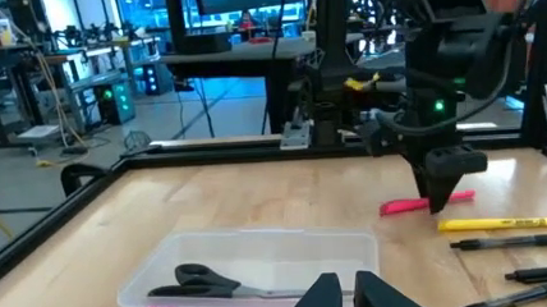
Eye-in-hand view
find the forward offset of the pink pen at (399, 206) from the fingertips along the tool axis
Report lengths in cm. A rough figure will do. ~40 cm
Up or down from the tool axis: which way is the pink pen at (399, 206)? Down
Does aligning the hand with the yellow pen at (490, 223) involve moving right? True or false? True
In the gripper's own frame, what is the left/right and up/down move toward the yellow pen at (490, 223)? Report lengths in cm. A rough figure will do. Right 20 cm; down 12 cm
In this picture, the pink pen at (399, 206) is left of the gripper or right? Right
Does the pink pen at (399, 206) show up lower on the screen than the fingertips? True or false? False
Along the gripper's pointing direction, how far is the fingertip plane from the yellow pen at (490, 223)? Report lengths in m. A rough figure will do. ~0.34 m
